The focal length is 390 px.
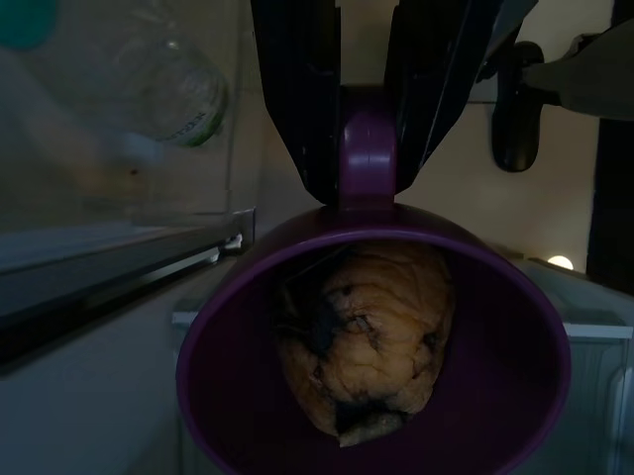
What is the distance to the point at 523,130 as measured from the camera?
0.634 meters

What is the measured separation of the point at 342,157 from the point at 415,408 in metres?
0.076

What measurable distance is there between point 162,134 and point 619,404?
48.2cm

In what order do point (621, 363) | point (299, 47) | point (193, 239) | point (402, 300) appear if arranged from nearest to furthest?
point (299, 47) < point (402, 300) < point (621, 363) < point (193, 239)

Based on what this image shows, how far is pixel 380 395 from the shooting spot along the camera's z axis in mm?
109

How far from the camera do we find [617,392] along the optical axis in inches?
15.26

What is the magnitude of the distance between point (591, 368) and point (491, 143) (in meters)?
0.396

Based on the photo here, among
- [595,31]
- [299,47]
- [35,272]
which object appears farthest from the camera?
[595,31]

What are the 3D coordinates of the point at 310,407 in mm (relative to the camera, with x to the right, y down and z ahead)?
(-2, 49, 118)

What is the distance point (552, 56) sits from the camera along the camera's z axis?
63.6 cm

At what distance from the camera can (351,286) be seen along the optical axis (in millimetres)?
106

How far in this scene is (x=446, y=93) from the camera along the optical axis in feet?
0.238

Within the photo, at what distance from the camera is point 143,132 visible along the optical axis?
252mm

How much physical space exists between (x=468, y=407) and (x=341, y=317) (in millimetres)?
57

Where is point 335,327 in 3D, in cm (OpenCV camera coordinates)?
(0.5, 2.3, 10.9)

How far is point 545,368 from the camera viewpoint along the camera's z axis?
0.329 ft

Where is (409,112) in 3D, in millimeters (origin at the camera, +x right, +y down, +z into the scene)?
(18, -26, 75)

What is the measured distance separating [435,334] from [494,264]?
0.131ft

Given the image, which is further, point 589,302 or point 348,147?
point 589,302

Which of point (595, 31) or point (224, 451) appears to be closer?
point (224, 451)

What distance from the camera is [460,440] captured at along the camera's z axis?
123 millimetres

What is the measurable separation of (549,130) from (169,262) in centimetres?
63.6
